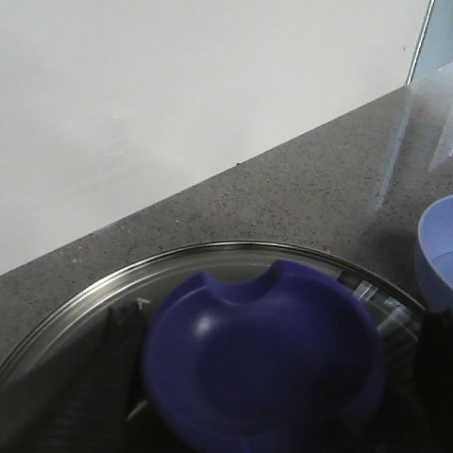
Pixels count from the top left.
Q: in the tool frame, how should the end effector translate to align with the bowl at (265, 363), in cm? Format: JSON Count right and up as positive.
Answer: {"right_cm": -0.5, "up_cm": -0.9}
